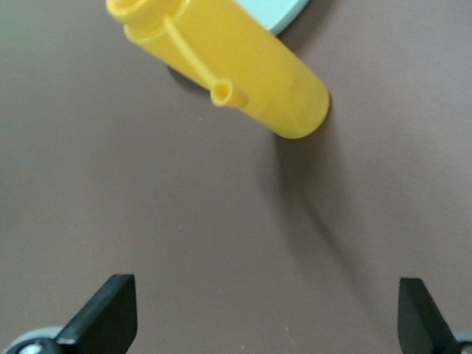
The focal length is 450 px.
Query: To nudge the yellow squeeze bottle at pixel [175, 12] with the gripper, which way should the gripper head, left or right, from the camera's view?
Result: Left
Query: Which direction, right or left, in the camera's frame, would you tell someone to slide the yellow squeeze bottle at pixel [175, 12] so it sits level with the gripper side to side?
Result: Right
